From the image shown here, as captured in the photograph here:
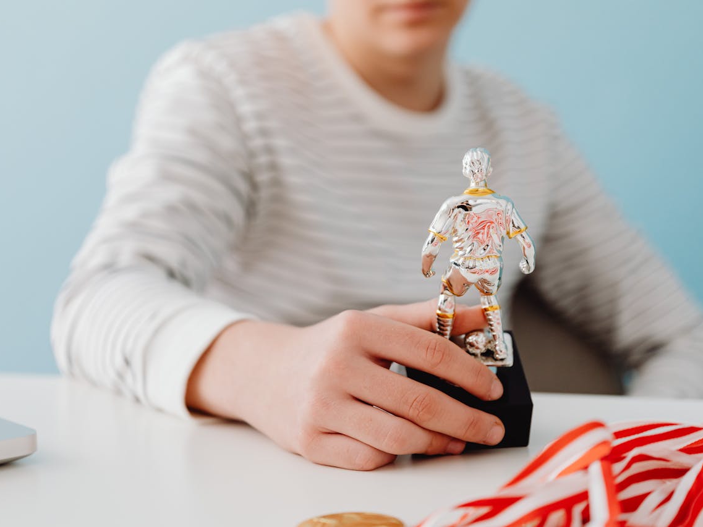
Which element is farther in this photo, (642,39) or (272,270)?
(642,39)

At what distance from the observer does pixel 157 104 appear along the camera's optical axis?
3.17ft

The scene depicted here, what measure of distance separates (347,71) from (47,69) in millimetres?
1054

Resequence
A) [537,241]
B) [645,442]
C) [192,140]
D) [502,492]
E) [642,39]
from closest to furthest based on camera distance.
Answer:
[502,492], [645,442], [192,140], [537,241], [642,39]

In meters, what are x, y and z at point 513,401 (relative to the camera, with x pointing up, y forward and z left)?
(-0.08, 0.49, -0.10)

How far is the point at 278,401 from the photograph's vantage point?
516 mm

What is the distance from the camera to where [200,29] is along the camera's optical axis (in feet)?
5.92

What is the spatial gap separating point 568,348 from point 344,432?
0.71m

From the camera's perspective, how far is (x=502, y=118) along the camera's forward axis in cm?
112

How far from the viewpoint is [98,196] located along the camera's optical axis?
73.3 inches

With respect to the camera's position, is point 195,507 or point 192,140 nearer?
point 195,507

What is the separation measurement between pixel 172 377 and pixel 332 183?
0.44 metres

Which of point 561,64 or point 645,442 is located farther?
point 561,64

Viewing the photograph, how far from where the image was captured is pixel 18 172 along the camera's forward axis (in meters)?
1.86

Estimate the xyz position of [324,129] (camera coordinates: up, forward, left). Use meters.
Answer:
(0.16, 1.00, 0.03)

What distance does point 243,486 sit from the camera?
1.49 ft

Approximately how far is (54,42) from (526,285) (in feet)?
4.10

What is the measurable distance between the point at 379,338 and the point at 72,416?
0.26m

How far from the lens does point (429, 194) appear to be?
1029 mm

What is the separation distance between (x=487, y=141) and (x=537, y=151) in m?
0.08

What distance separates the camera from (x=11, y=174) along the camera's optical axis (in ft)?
6.11

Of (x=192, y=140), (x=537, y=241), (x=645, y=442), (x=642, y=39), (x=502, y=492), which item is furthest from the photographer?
(x=642, y=39)

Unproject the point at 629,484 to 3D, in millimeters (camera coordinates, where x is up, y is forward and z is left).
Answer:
(-103, 383, -129)
